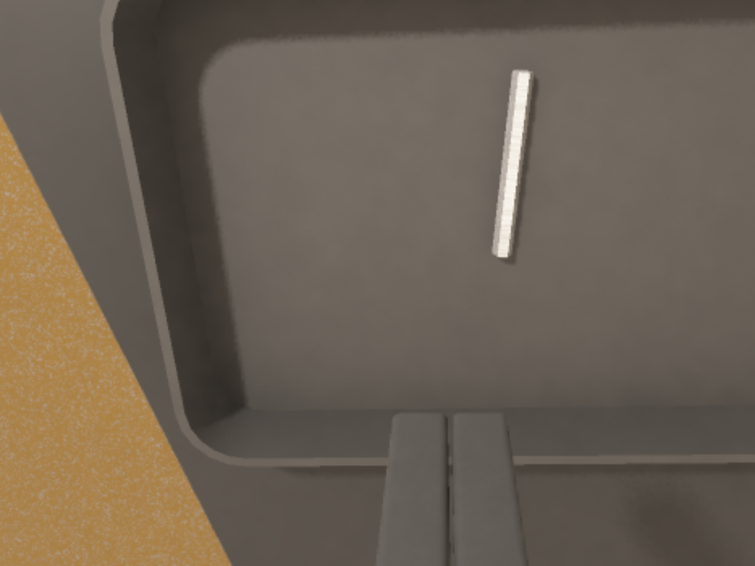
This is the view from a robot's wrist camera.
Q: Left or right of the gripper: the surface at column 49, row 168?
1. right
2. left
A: 2. left
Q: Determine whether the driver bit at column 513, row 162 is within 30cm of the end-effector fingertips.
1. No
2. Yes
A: 2. Yes
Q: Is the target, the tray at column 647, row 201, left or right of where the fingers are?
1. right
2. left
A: 1. right
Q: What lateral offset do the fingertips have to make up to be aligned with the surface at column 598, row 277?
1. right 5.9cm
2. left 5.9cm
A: 1. right 5.9cm
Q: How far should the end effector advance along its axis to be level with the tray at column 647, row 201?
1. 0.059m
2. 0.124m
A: 2. 0.124m
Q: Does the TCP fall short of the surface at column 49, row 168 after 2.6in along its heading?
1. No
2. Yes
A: 2. Yes
